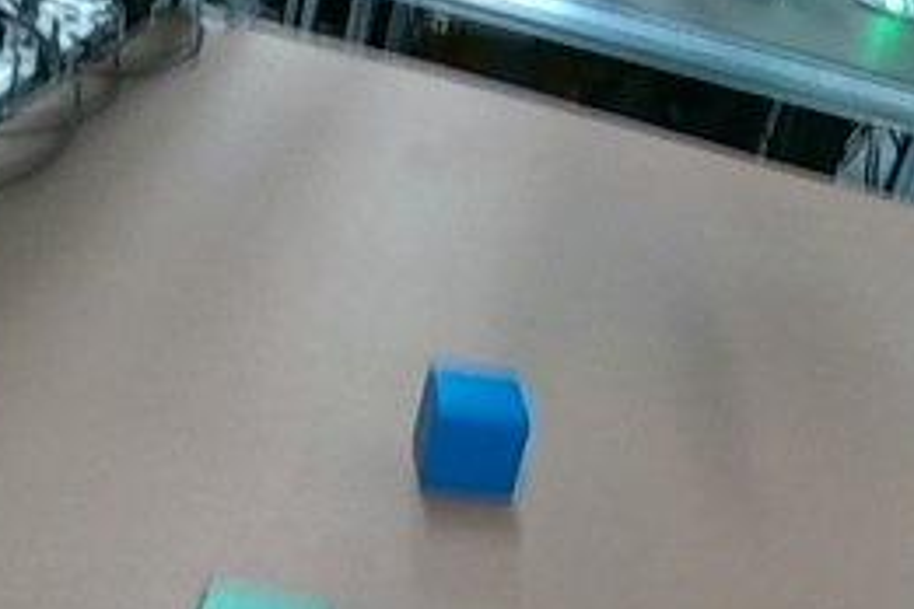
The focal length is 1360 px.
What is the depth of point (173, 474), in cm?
66.8
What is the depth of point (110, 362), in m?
0.752
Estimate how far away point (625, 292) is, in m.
1.023
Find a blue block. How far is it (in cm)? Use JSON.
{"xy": [471, 439], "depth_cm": 70.3}
